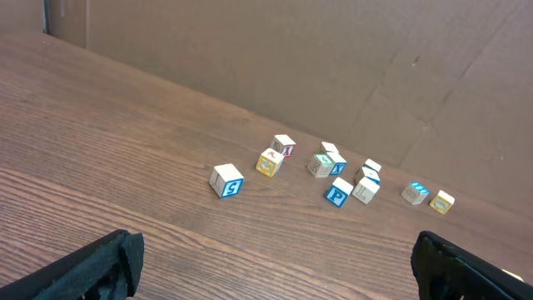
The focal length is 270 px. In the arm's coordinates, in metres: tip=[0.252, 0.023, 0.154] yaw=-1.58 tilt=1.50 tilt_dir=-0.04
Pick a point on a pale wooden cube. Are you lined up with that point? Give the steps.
Pale wooden cube: at (226, 180)
Where the gripper would land if it went straight down: below the picture
Offset right in the picture ≈ -0.002 m
Offset up in the picture ≈ 0.210 m
Picture right, in the arm's axes = (cos(yaw), sin(yaw)) = (cos(-1.58), sin(-1.58)) = (-0.009, -1.000)
Picture up, in the arm's axes = (-sin(yaw), cos(yaw)) = (1.000, -0.009)
Move = offset right × picture right + offset up × picture up = -0.002 × (-0.009, -1.000) + 0.210 × (1.000, -0.009) = (0.210, 0.000) m
Goal = tip + move = (0.252, 0.023) + (0.210, 0.000) = (0.462, 0.023) m
Length of the move = √(0.210² + 0.000²) = 0.210 m
Lined up (within 0.02 m)? 0.210 ≥ 0.02, so no
